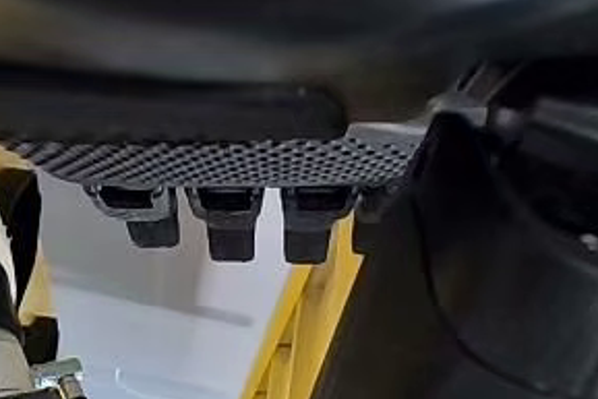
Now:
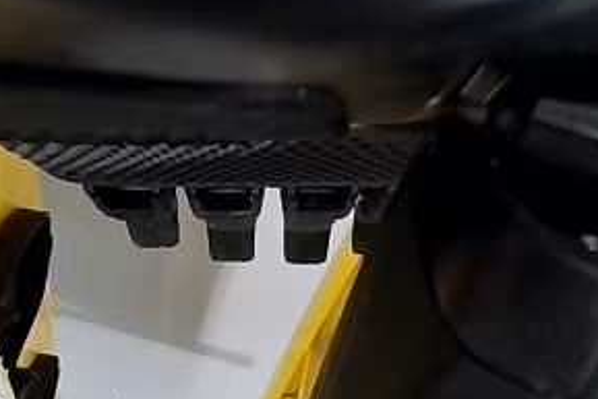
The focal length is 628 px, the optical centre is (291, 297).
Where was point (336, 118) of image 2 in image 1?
on the gripper
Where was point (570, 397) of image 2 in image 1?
on the gripper
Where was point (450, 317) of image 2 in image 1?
on the gripper
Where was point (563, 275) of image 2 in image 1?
on the gripper
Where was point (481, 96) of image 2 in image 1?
on the gripper
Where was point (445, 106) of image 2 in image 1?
on the gripper
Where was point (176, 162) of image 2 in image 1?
on the gripper
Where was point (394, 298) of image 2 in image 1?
on the gripper
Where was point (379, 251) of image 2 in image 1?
on the gripper
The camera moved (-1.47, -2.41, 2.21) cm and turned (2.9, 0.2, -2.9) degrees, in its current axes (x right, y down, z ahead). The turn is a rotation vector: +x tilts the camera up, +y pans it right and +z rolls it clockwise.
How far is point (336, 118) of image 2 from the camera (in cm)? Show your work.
Match in image 1: it moves with the camera, so can't triangulate
Estimated depth ≈ 6.8 cm
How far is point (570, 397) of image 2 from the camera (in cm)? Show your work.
Match in image 1: it moves with the camera, so can't triangulate
Estimated depth ≈ 7.5 cm
